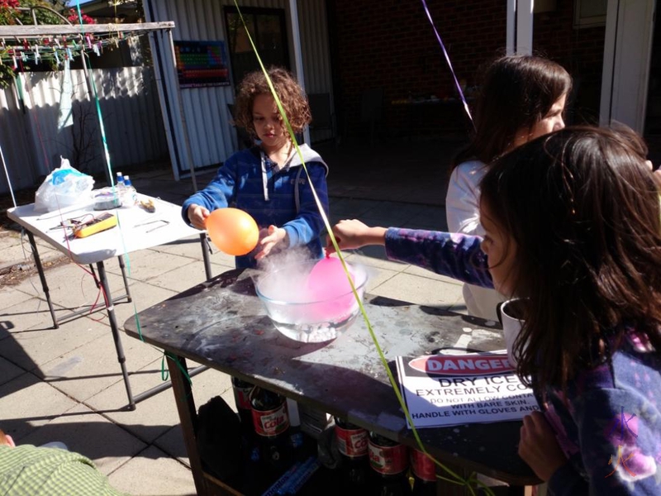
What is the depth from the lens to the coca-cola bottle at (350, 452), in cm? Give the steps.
Edges: (351, 423), (353, 495)
Real span across the view: about 23.5 cm
Span in the image = sqrt((353 - 351)^2 + (495 - 423)^2) = 72 px
Focal length: about 500 px
Distance from the camera = focal length * real span / span in the image = 500 * 23.5 / 72 = 163.2 cm
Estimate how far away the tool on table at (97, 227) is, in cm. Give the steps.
Edges: (73, 235), (117, 217)
Real span across the view: about 26.9 cm
Span in the image = sqrt((117 - 73)^2 + (235 - 217)^2) = 48 px
Distance from the camera = focal length * real span / span in the image = 500 * 26.9 / 48 = 280.2 cm
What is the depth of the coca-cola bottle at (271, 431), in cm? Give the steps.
Edges: (264, 388), (277, 476)
Real span across the view: about 31.6 cm
Span in the image = sqrt((277 - 264)^2 + (476 - 388)^2) = 89 px
Distance from the camera = focal length * real span / span in the image = 500 * 31.6 / 89 = 177.5 cm
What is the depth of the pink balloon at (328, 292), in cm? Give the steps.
Edges: (330, 256), (330, 320)
Real span across the view: about 19.1 cm
Span in the image = 320 - 256 = 64 px
Distance from the camera = focal length * real span / span in the image = 500 * 19.1 / 64 = 149.2 cm
